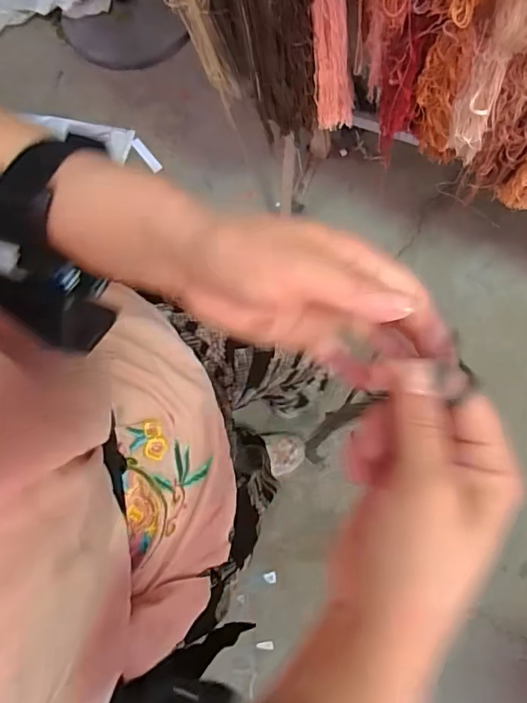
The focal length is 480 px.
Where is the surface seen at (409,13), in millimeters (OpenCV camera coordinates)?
(187, -434, 530)

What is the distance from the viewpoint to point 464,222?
116.7cm

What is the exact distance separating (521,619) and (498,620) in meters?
0.050

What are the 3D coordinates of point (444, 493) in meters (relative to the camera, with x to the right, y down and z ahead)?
(0.067, 0.049, 0.173)

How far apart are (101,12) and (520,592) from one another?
1951 millimetres

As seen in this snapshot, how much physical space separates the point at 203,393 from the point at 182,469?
55 millimetres

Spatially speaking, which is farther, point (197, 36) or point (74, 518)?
point (197, 36)

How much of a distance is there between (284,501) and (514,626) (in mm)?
561

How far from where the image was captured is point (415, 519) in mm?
174

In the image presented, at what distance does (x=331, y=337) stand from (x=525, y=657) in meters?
1.143

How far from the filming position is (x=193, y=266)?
21.1 centimetres

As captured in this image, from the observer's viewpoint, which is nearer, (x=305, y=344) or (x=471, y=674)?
(x=305, y=344)

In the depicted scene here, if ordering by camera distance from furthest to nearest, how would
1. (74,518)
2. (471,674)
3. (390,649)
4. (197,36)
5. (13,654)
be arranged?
(471,674), (197,36), (74,518), (13,654), (390,649)

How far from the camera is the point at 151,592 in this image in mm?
361

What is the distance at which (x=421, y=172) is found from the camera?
117.9 cm

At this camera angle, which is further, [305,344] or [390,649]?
[305,344]

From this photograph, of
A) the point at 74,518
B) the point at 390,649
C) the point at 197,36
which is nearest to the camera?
the point at 390,649

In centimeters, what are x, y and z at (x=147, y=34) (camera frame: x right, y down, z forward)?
(-34.5, -100.1, 146.2)

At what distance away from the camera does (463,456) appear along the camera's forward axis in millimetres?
188

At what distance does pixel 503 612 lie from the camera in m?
1.053

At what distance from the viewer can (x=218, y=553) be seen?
404mm

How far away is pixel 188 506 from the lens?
37.6 cm

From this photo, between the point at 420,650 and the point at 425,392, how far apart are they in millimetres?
86
